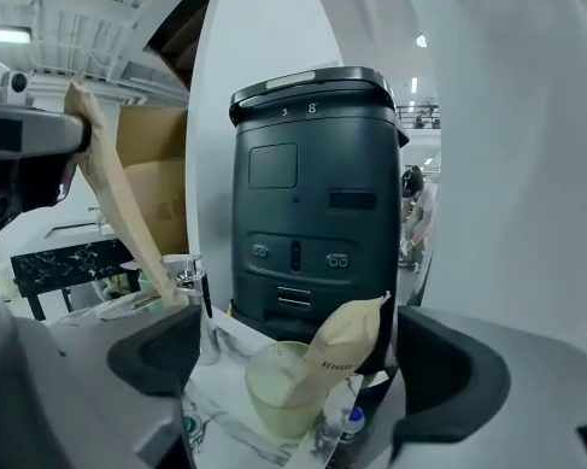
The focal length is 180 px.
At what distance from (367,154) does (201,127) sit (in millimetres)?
641

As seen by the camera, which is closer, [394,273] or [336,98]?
[336,98]

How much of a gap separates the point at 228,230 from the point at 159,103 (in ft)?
10.37

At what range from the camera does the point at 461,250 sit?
23.2 centimetres

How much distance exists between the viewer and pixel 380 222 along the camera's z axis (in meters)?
0.43

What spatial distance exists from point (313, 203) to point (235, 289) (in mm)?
435

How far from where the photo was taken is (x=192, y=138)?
2.041 ft

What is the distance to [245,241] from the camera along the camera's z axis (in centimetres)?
58.0

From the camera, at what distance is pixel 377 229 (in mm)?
436

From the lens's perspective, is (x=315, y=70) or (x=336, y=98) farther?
(x=336, y=98)

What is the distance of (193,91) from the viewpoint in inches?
22.93

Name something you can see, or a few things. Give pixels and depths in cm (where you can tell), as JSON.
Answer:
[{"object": "beige-wrapped toothbrush", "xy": [341, 352]}, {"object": "dark grey machine", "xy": [316, 191], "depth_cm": 45.9}, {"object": "pale green cup", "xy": [274, 392]}, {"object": "small blue-capped bottle", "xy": [353, 420]}]

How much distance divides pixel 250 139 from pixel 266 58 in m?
0.82

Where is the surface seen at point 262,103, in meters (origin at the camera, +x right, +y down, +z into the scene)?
(-0.098, -0.405, 0.474)

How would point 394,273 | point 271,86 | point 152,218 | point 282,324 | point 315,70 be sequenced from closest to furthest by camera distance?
point 315,70, point 271,86, point 394,273, point 282,324, point 152,218

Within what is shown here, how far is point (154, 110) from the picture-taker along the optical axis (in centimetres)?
51.0

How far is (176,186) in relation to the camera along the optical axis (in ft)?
2.56

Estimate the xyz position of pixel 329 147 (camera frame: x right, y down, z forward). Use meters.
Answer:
(0.093, -0.221, 0.426)
